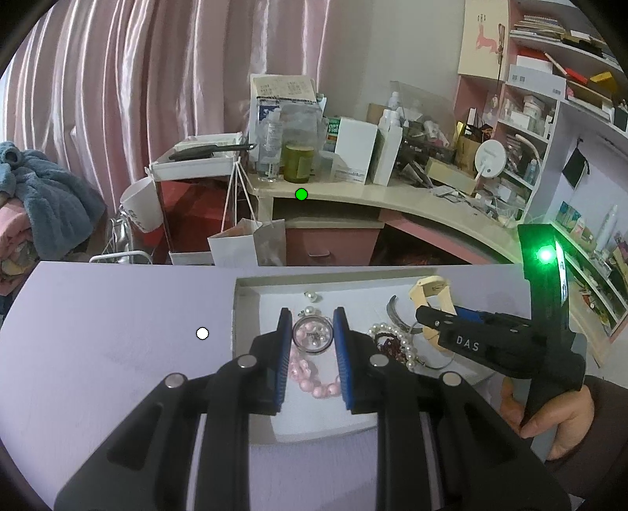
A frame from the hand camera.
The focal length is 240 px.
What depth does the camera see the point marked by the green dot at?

58.7 cm

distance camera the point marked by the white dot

23.7 cm

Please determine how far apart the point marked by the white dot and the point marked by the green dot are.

43.3 cm

